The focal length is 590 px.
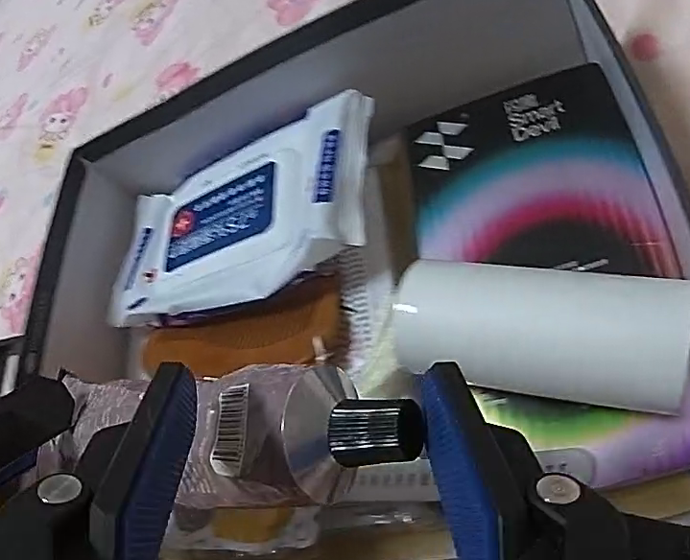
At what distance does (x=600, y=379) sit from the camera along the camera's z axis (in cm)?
17.1

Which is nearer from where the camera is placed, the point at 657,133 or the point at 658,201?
the point at 657,133

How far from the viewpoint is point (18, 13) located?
0.860m

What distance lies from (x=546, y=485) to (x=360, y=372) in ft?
0.554

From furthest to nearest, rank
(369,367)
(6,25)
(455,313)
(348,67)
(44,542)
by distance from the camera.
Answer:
(6,25)
(348,67)
(369,367)
(455,313)
(44,542)

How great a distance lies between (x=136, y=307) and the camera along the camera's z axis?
12.19 inches

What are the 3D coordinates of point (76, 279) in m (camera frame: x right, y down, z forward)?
(-0.154, 0.002, 0.315)

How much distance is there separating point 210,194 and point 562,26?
20.5cm

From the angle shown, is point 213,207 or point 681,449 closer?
point 681,449

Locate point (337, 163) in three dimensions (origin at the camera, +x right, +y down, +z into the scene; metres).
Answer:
(-0.003, -0.052, 0.263)

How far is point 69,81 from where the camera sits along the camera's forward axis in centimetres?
61.7

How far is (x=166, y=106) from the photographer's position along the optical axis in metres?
0.304

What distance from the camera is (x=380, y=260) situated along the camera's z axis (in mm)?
269

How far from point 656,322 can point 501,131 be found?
0.132 metres

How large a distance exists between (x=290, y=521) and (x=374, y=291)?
0.347ft

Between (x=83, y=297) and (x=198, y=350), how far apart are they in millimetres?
86

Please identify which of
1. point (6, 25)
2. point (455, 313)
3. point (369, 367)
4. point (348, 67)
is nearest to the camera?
point (455, 313)

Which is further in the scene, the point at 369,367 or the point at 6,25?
the point at 6,25

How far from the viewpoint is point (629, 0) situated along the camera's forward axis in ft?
0.899

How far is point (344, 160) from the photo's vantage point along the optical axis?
0.265 m

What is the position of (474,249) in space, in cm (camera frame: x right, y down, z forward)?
(5.5, -1.2, 24.5)

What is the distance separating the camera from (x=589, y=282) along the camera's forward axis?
0.179m

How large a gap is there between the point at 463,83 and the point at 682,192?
0.534 ft
